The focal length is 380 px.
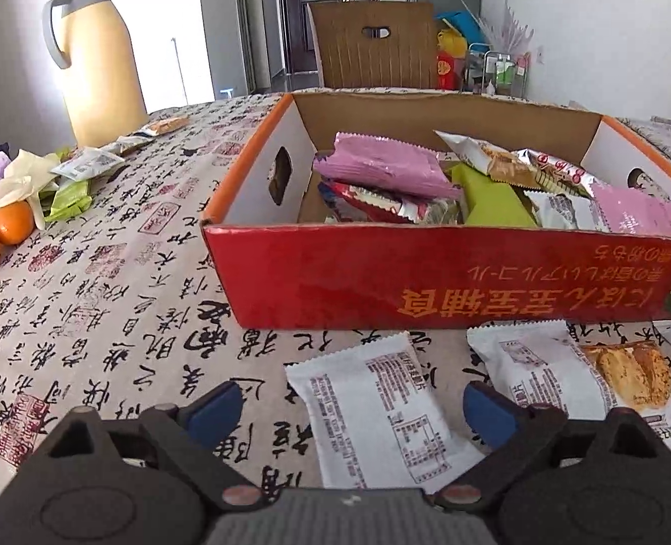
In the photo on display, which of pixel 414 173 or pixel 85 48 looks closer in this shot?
pixel 414 173

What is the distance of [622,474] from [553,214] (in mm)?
176

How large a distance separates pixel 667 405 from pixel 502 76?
1972mm

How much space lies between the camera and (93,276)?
0.829 ft

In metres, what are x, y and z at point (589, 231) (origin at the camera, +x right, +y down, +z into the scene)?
(0.112, -0.020, 0.139)

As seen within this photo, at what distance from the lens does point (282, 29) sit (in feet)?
12.559

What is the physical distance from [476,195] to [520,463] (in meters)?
0.199

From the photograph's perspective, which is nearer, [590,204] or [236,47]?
[590,204]

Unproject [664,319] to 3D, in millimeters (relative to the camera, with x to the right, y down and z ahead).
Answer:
(217, 28, 178)

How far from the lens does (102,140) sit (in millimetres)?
504

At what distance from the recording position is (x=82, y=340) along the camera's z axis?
0.203 meters

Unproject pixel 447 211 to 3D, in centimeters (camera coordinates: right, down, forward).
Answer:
(6.2, -3.5, 20.3)

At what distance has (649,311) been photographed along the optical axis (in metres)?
0.173

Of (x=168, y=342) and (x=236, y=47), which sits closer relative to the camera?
(x=168, y=342)

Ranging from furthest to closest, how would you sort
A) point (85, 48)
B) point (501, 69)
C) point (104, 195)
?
point (501, 69)
point (85, 48)
point (104, 195)

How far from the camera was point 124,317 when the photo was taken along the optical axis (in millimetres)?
217

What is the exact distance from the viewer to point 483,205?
22.0 cm

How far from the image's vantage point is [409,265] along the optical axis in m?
0.160

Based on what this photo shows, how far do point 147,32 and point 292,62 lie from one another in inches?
91.81

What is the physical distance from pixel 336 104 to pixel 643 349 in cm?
31.3

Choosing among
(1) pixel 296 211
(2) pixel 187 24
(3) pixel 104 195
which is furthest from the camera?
(2) pixel 187 24

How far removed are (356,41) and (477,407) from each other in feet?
3.721

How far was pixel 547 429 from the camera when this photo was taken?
0.074 meters
